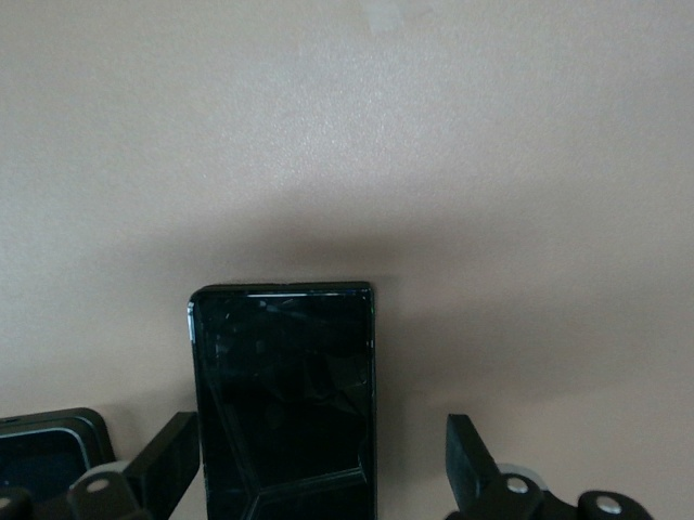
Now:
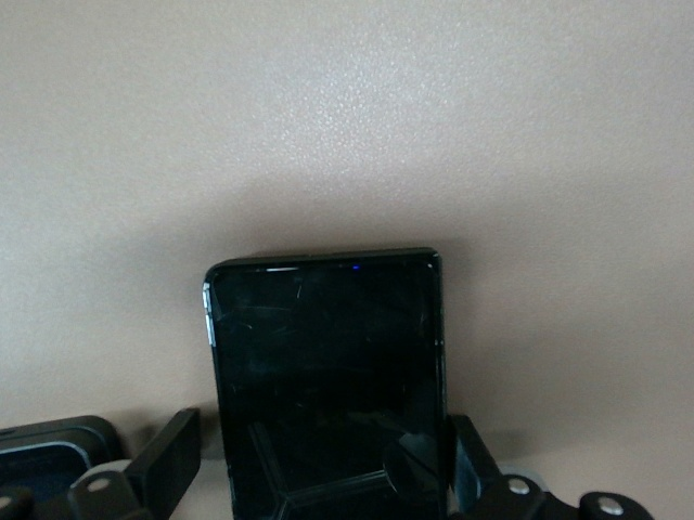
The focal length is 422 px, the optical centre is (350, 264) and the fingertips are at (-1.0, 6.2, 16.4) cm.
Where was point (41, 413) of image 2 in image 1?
[43, 404]
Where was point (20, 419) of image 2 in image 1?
[24, 409]
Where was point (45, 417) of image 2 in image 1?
[45, 408]
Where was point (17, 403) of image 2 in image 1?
[22, 396]
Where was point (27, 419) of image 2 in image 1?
[30, 410]
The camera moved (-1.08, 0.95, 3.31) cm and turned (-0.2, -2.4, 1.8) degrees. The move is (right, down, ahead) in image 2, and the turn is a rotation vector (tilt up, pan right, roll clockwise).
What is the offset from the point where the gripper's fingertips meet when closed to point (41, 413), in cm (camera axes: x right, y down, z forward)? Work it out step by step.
Same point in image 1: (43, 404)
Lens distortion: small
With the camera's turn undone = (43, 404) rotated by (0.2, 2.4, -1.8) degrees = (74, 407)
Shift in x = 74 - 41 = 33 px
Pixels from centre = 74 - 350 = -276 px
Depth = (focal length * move right - pixels from centre * move ahead) / shift = (422 * (-1.08) - (-276) * 3.31) / 33 = (-455.76 - (-913.56)) / 33 = 457.8 / 33 = 13.9 cm
Right of the camera: about -10.3 cm
Down from the camera: about 5.0 cm
From the fingertips = (right, down, depth) - fingertips = (-10.3, 5.0, 13.9) - (-1.0, 6.2, 16.4) = (-9.3, -1.2, -2.5) cm
Between the fingers? no
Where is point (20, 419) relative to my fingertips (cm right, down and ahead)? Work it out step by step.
Same point in image 1: (24, 409)
Lens distortion: small
With the camera's turn undone = (24, 409) rotated by (0.2, 2.4, -1.8) degrees = (56, 413)
Shift in x = 56 - 20 = 36 px
Pixels from centre = 56 - 350 = -294 px
Depth = (focal length * move right - pixels from centre * move ahead) / shift = (422 * (-1.08) - (-294) * 3.31) / 36 = (-455.76 - (-973.14)) / 36 = 517.38 / 36 = 14.4 cm
Right of the camera: about -11.4 cm
Down from the camera: about 5.4 cm
From the fingertips = (right, down, depth) - fingertips = (-11.4, 5.4, 14.4) - (-1.0, 6.2, 16.4) = (-10.4, -0.8, -2.0) cm
Between the fingers? no
